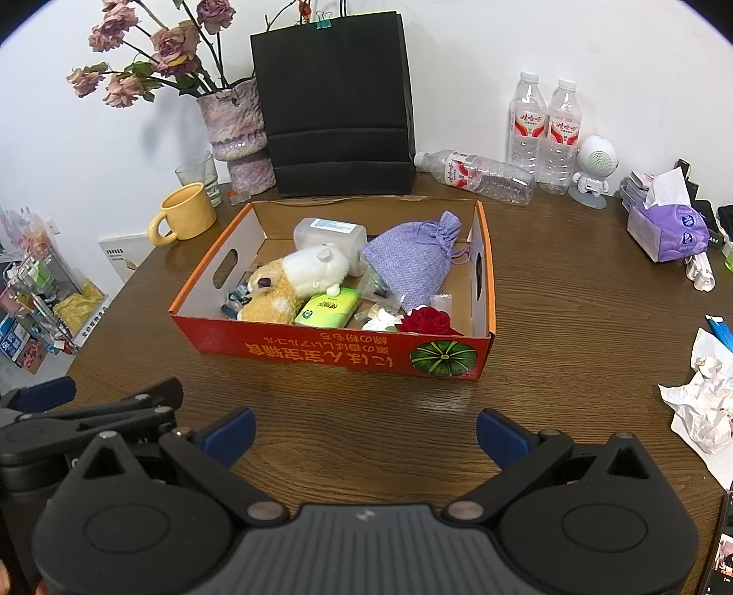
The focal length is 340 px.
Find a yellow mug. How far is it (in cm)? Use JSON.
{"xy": [189, 213], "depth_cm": 53.4}
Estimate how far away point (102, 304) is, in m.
1.285
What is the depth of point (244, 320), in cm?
33.6
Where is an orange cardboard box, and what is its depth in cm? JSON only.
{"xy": [260, 234], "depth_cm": 49.7}
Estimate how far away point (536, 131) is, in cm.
45.9
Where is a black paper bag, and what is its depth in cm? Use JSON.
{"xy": [334, 87], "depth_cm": 44.0}
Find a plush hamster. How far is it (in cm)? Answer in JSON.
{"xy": [281, 286], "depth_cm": 35.5}
